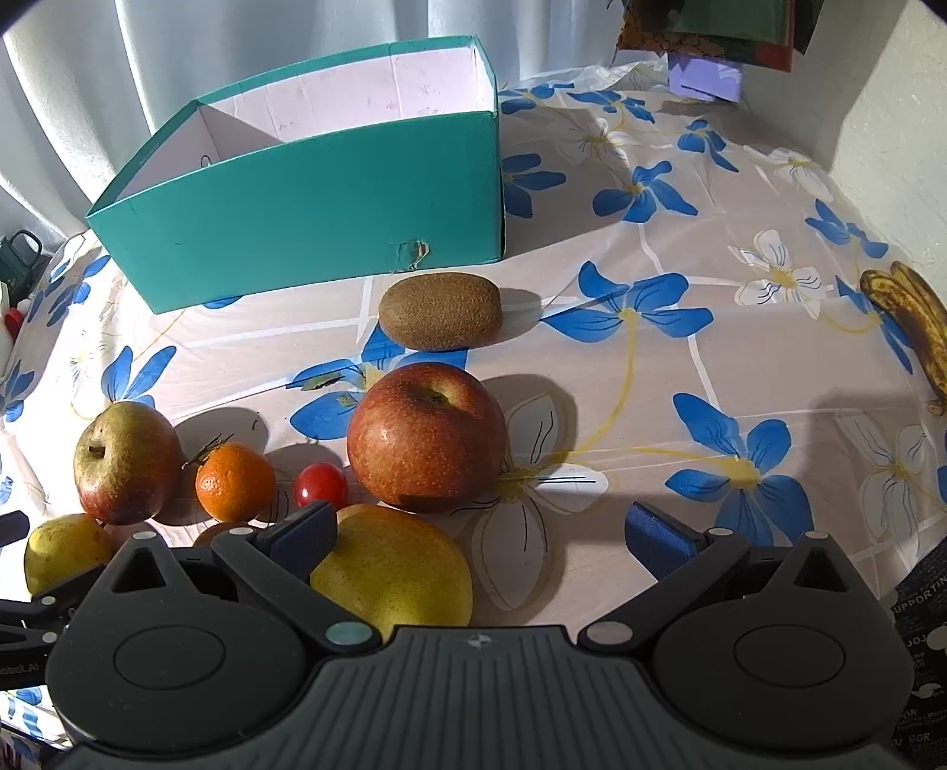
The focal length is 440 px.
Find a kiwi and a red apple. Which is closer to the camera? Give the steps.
Kiwi: pixel (440, 318), depth ≈ 22.3 cm
Red apple: pixel (426, 438), depth ≈ 16.4 cm
Comparison: 16.4 < 22.3
Closer to the camera: red apple
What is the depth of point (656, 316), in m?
0.252
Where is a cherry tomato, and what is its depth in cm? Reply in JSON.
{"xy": [321, 485], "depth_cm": 19.0}
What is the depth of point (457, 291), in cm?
22.4
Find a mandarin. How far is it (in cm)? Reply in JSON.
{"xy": [235, 479], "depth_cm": 17.6}
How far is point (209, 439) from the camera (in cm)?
22.6
